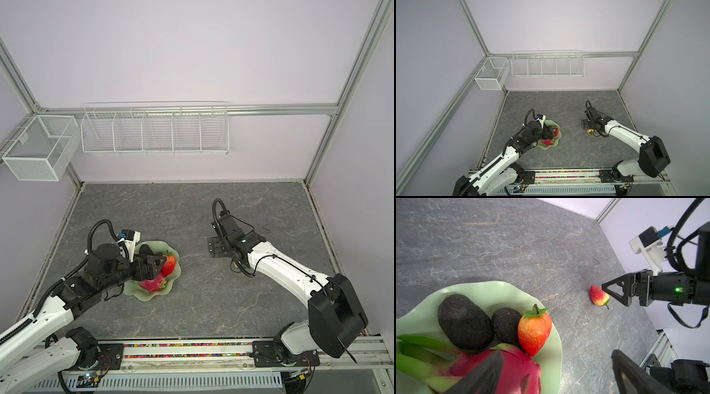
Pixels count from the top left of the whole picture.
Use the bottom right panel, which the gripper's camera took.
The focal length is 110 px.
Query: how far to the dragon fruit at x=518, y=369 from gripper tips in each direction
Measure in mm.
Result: 45 left, 56 down, 26 forward
